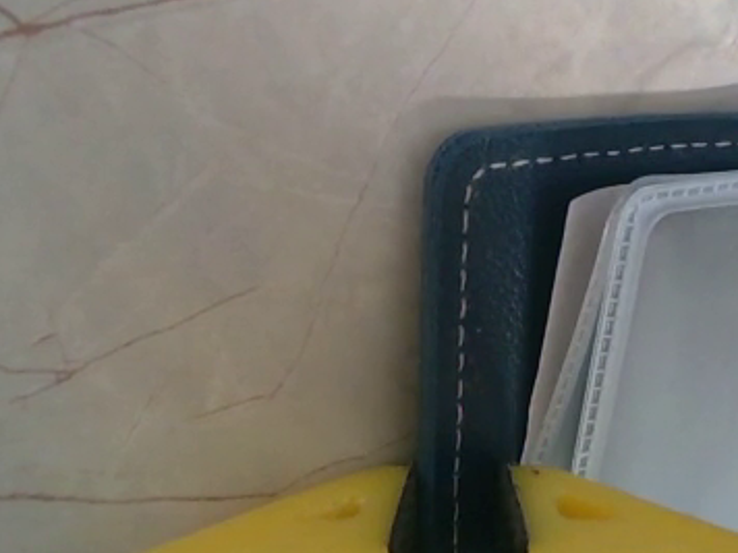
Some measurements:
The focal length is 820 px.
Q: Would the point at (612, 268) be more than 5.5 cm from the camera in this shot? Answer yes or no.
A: yes
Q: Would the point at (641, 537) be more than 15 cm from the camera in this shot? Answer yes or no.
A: no
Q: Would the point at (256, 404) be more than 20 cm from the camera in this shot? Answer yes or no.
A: no
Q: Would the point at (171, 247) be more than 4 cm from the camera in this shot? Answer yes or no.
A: yes
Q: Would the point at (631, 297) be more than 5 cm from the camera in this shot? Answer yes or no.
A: yes
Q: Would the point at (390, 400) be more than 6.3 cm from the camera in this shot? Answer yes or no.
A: yes
